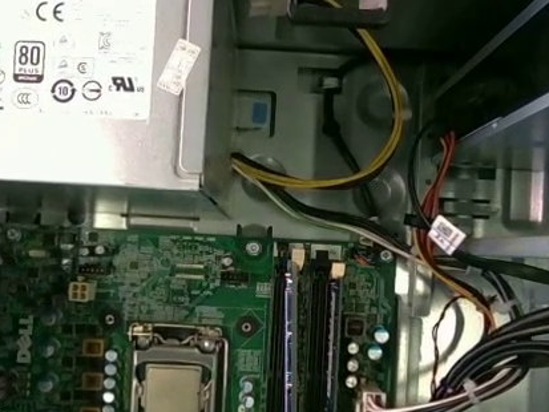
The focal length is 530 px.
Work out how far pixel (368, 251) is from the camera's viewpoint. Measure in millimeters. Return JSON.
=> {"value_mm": 288}
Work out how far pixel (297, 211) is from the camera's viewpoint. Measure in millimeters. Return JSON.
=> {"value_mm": 287}
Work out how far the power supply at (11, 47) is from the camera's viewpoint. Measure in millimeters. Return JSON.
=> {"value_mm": 150}
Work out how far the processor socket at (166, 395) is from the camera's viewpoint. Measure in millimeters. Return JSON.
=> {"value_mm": 273}
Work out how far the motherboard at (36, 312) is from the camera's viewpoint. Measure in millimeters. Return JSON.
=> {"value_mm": 281}
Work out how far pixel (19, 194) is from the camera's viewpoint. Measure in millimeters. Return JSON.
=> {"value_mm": 196}
